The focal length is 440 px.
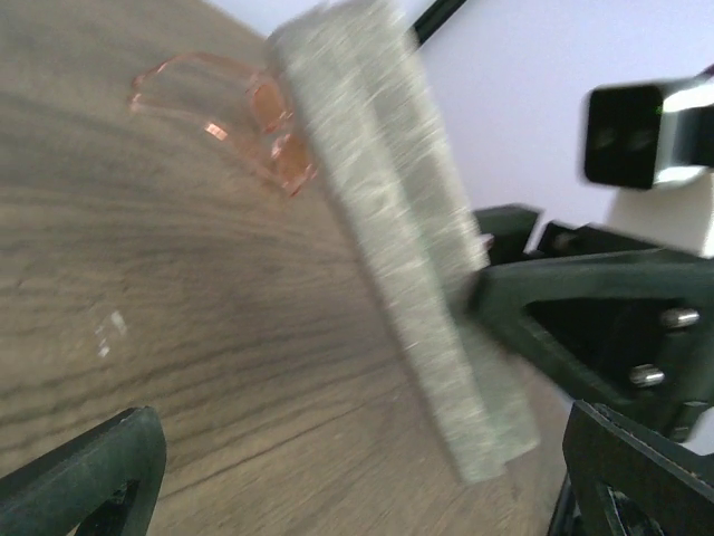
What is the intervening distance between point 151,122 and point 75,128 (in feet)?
0.215

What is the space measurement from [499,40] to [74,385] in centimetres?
82.3

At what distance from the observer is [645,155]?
0.561 feet

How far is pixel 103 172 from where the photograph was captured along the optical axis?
254 millimetres

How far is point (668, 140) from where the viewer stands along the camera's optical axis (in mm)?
163

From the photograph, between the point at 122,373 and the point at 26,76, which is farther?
the point at 26,76

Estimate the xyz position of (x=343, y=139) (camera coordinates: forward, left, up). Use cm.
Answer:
(11.0, 0.5, 3.3)

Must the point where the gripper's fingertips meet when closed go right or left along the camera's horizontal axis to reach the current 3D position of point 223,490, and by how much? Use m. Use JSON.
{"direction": "left", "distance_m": 0.063}

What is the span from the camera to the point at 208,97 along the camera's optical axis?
0.402 meters

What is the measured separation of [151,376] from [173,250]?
0.279 feet

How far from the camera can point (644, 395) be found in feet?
0.447

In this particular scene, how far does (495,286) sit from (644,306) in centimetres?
5.8

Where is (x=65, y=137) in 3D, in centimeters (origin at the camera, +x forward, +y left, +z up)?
(24.8, 17.0, 7.7)

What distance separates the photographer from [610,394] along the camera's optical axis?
136 millimetres

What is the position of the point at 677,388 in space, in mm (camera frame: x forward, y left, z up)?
(134, -98, -36)

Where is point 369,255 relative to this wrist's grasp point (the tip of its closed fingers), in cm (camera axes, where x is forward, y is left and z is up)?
(2.5, -0.2, 3.9)

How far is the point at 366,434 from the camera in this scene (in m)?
0.294

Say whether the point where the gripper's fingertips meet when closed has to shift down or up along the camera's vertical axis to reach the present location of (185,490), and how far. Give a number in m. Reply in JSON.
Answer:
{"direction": "down", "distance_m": 0.059}

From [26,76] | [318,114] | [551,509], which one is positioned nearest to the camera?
[318,114]

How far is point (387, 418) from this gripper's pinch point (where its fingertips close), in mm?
239

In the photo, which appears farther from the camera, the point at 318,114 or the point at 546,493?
the point at 546,493

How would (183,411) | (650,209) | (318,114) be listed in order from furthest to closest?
1. (183,411)
2. (650,209)
3. (318,114)

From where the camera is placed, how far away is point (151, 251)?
0.247 meters

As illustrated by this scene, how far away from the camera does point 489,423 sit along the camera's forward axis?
14.6cm

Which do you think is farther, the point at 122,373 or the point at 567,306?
the point at 122,373

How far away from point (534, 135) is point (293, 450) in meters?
0.670

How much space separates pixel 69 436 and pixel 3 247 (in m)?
0.088
